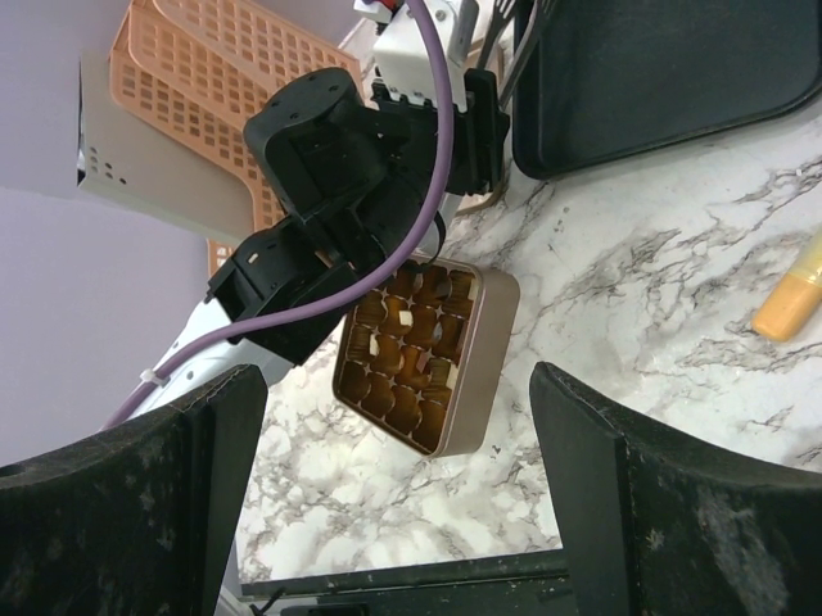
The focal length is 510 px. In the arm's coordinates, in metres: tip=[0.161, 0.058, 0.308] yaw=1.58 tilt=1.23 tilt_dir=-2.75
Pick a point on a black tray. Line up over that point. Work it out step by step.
Black tray: pixel (626, 77)
Going straight down, the gripper lands at: (722, 390)
Gap right in the picture ~ -0.039 m
Gap up in the picture ~ 0.262 m
Picture right, in the arm's axes = (cos(yaw), sin(yaw)) = (cos(1.58), sin(1.58)) = (-0.009, 1.000)
Picture up, in the arm's axes = (-sin(yaw), cos(yaw)) = (-1.000, -0.009)
Move = gap right * picture right + gap up * picture up = -0.039 * (-0.009, 1.000) + 0.262 * (-1.000, -0.009) = (-0.262, -0.041) m
Target = tip + move = (0.161, 0.058) + (-0.262, -0.041) = (-0.101, 0.017) m
Length of the move = sqrt((-0.262)**2 + (-0.041)**2) = 0.265 m
Lined up to begin with (within 0.02 m)? 0.265 >= 0.02, so no
